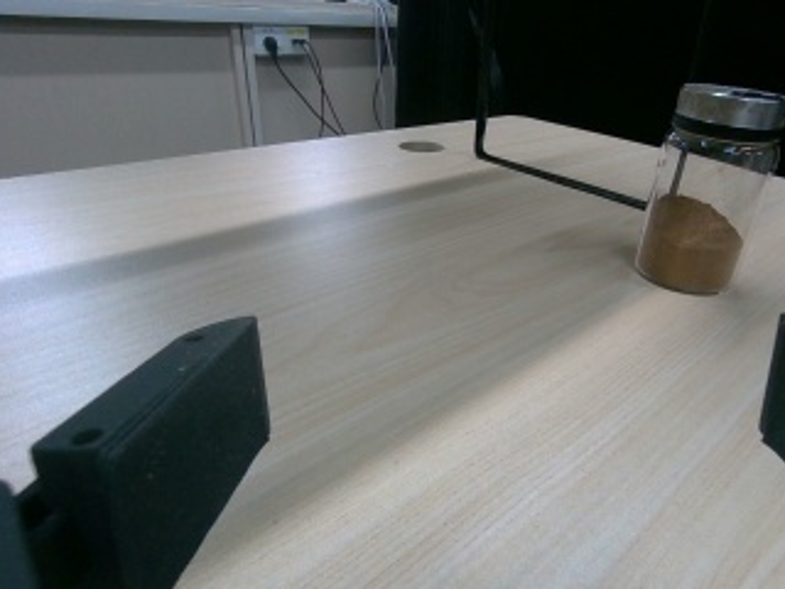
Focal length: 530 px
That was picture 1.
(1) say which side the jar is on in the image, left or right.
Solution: right
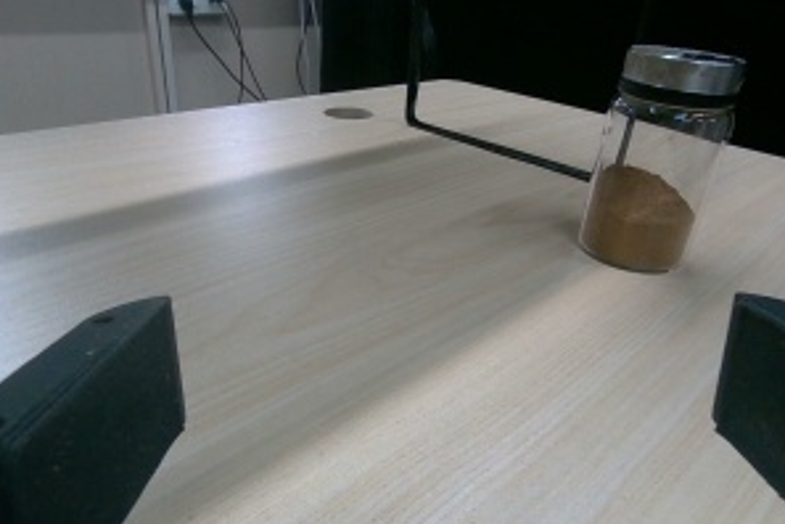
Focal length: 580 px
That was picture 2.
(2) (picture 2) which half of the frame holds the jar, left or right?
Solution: right
